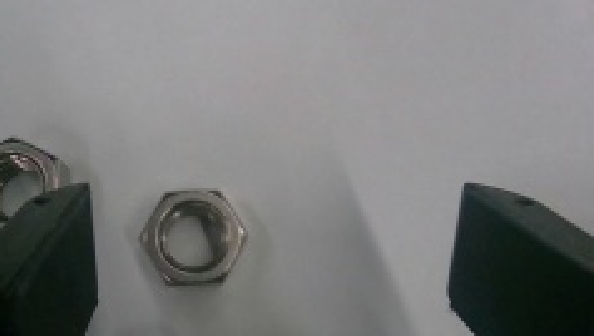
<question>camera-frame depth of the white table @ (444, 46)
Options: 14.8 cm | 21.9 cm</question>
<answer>14.8 cm</answer>
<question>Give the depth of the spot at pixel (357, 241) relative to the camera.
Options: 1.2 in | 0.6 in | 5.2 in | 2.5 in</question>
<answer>5.2 in</answer>
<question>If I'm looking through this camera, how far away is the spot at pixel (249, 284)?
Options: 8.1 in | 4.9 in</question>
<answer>4.9 in</answer>
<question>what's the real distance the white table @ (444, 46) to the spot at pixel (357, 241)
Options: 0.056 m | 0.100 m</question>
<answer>0.056 m</answer>
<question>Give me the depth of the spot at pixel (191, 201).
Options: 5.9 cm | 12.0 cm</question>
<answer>12.0 cm</answer>
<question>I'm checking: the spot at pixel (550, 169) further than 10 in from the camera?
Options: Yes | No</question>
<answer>No</answer>
